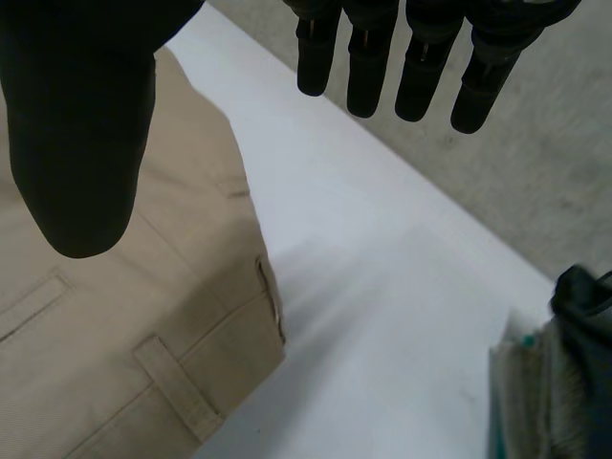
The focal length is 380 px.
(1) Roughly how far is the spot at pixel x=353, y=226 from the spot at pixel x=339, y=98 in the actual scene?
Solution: approximately 15.1 in
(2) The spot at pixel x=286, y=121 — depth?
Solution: approximately 21.8 in
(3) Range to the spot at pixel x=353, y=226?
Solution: approximately 17.1 in
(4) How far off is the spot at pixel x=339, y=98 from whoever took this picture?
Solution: approximately 28.7 in
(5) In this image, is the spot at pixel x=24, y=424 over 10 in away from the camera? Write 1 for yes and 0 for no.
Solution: 0
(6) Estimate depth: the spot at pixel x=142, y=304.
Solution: approximately 9.0 in
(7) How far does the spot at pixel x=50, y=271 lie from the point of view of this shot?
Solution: approximately 8.7 in
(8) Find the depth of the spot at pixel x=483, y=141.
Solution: approximately 24.1 in
